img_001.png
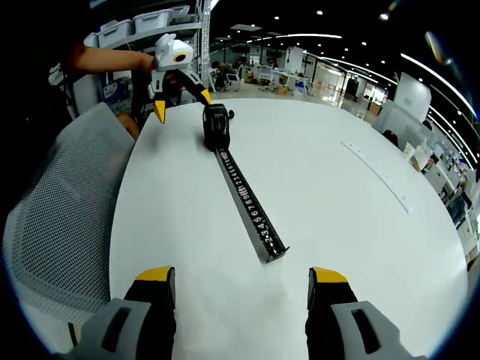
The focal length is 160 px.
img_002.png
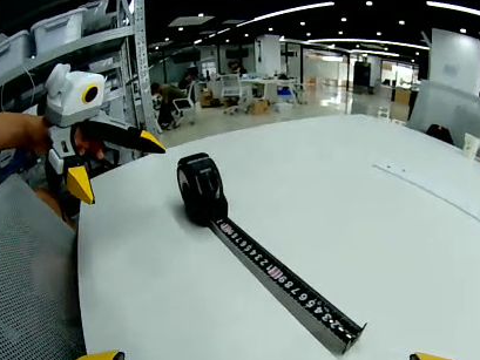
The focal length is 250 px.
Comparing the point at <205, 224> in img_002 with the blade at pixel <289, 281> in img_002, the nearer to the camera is the blade at pixel <289, 281> in img_002.
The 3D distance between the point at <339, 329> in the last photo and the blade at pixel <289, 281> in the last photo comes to 69 millimeters.
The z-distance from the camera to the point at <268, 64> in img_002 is 5487 millimeters.
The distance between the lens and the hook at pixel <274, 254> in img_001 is 160 millimeters.
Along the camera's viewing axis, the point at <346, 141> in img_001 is 415 millimeters out.
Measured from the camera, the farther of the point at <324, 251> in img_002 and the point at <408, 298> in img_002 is the point at <324, 251> in img_002.
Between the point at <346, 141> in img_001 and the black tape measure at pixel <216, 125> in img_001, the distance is 412 millimeters.
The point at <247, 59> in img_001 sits 4106 millimeters from the camera.
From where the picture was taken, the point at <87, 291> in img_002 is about 235 millimeters away.
